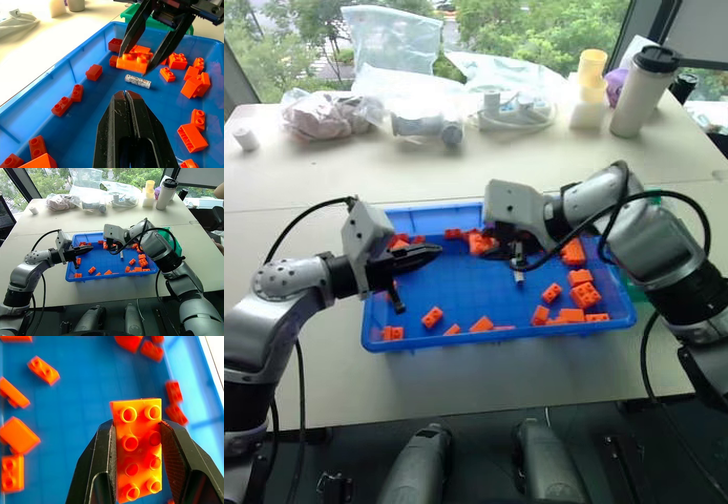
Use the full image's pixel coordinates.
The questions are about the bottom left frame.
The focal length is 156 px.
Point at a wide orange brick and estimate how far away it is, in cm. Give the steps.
Position in the image: (137, 454)
Opposite edges: (135, 399), (142, 497)
Span in pixels = sqrt((142 - 135)^2 + (497 - 399)^2) = 98 px
True span ≈ 6.2 cm
Depth = focal length * true span / span in pixels = 156 * 6.2 / 98 = 9.9 cm
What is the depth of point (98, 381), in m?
0.198
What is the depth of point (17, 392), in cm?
15.7
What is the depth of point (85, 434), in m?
0.176
